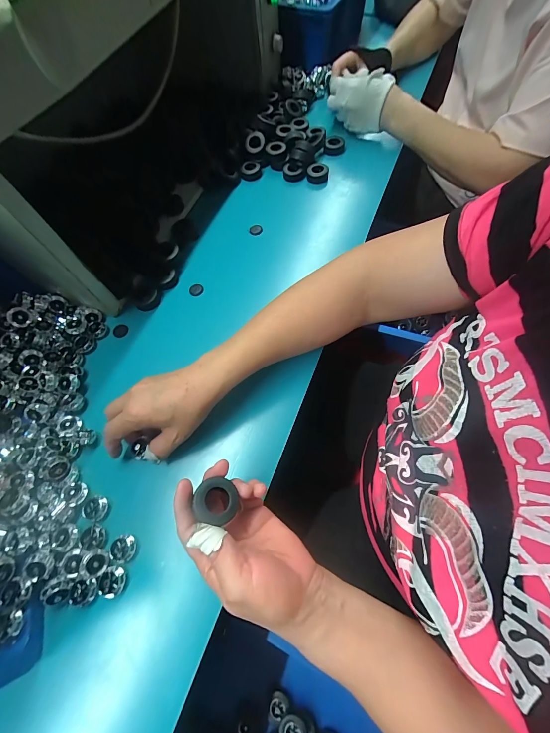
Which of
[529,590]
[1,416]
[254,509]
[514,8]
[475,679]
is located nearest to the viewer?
[529,590]

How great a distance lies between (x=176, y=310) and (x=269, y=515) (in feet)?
1.106

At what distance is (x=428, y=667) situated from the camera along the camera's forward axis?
0.216m

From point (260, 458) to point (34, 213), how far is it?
359 millimetres

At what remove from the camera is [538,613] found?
0.517 feet

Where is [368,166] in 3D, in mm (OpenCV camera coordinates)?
(179, -384, 577)

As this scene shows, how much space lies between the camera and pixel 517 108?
1.476 ft

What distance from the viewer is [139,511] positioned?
0.326m

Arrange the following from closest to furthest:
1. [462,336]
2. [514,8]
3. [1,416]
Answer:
[462,336]
[1,416]
[514,8]

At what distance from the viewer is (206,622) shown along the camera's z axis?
0.277 meters

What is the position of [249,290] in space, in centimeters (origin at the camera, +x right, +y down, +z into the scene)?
(-4.1, -12.4, 48.8)

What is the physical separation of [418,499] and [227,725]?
466 mm

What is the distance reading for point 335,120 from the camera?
0.597m

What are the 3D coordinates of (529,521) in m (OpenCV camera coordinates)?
(0.139, 0.085, 0.164)

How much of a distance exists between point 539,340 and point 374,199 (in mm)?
467

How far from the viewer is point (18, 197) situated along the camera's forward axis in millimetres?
299

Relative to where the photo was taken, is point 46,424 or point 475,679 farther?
point 46,424

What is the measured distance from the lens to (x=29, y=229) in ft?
1.033

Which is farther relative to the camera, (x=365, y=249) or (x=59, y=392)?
(x=59, y=392)

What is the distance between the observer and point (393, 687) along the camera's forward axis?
215mm

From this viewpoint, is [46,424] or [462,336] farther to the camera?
[46,424]

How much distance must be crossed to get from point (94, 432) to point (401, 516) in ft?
1.152

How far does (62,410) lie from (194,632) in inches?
11.30
